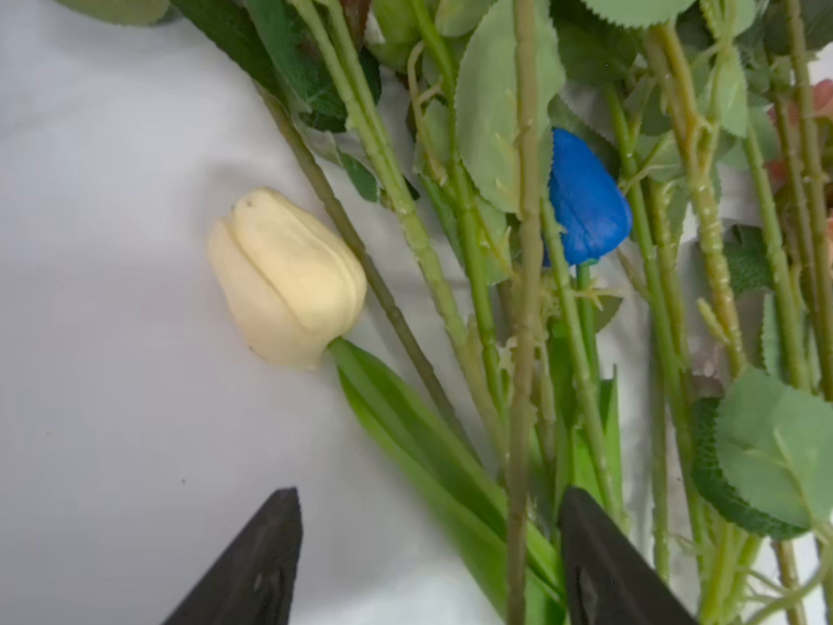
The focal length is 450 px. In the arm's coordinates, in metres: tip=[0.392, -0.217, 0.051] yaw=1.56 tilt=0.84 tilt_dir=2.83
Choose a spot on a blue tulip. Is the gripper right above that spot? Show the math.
Blue tulip: at (586, 208)
Where the gripper would land: (395, 494)
Offset right in the picture ≈ 0.047 m
Offset up in the picture ≈ 0.074 m
Picture right, in the arm's axes = (cos(yaw), sin(yaw)) = (cos(1.56), sin(1.56)) = (0.011, 1.000)
Picture up, in the arm's axes = (-sin(yaw), cos(yaw)) = (-1.000, 0.011)
Move = offset right * picture right + offset up * picture up = 0.047 * (0.011, 1.000) + 0.074 * (-1.000, 0.011) = (-0.073, 0.048) m
New position = tip + move = (0.392, -0.217) + (-0.073, 0.048) = (0.319, -0.169) m
Distance to move = sqrt((-0.073)^2 + 0.048^2) = 0.087 m
Lined up (within 0.02 m)? 0.087 >= 0.02, so no
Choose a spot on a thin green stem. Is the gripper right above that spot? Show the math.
Thin green stem: at (518, 483)
Where the gripper would land: (395, 494)
Offset right in the picture ≈ 0.016 m
Offset up in the picture ≈ 0.006 m
Picture right, in the arm's axes = (cos(yaw), sin(yaw)) = (cos(1.56), sin(1.56)) = (0.011, 1.000)
Picture up, in the arm's axes = (-sin(yaw), cos(yaw)) = (-1.000, 0.011)
Move = offset right * picture right + offset up * picture up = 0.016 * (0.011, 1.000) + 0.006 * (-1.000, 0.011) = (-0.006, 0.016) m
New position = tip + move = (0.392, -0.217) + (-0.006, 0.016) = (0.386, -0.201) m
Distance to move = sqrt((-0.006)^2 + 0.016^2) = 0.017 m
Lined up (within 0.02 m)? 0.017 < 0.02, so yes
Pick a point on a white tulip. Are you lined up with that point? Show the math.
White tulip: at (285, 281)
Where the gripper would land: (395, 494)
Offset right in the picture ≈ -0.035 m
Offset up in the picture ≈ 0.046 m
Picture right, in the arm's axes = (cos(yaw), sin(yaw)) = (cos(1.56), sin(1.56)) = (0.011, 1.000)
Picture up, in the arm's axes = (-sin(yaw), cos(yaw)) = (-1.000, 0.011)
Move = offset right * picture right + offset up * picture up = -0.035 * (0.011, 1.000) + 0.046 * (-1.000, 0.011) = (-0.046, -0.034) m
New position = tip + move = (0.392, -0.217) + (-0.046, -0.034) = (0.346, -0.251) m
Distance to move = sqrt((-0.046)^2 + (-0.034)^2) = 0.057 m
Lined up (within 0.02 m)? 0.057 >= 0.02, so no
